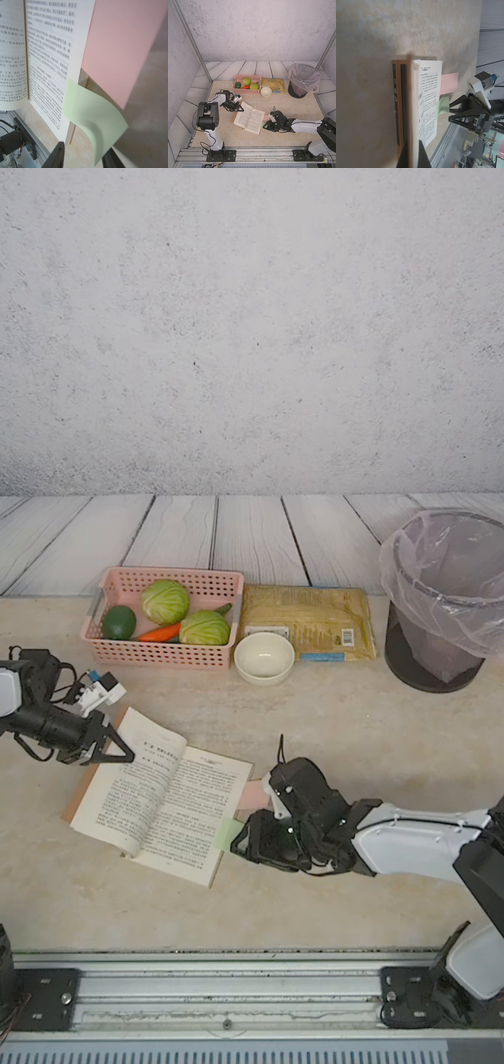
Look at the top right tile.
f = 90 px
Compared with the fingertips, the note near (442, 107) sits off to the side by 10.1 cm to the right.
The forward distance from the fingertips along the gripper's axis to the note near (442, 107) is 15.7 cm.
